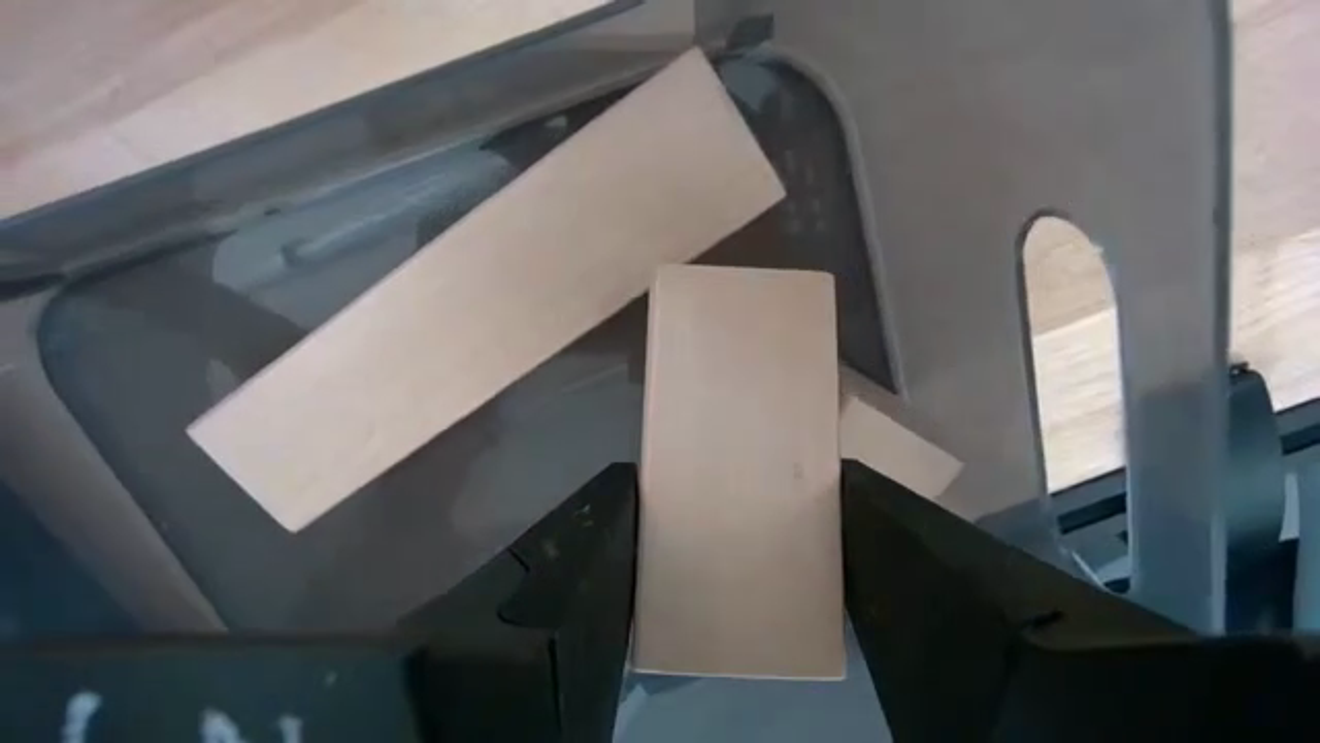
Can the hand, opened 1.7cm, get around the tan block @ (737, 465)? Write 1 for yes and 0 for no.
0
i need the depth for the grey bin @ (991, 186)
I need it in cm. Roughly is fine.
14
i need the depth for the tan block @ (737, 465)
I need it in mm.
98
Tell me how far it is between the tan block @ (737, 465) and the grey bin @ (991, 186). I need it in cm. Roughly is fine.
9
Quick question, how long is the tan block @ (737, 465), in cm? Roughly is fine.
6
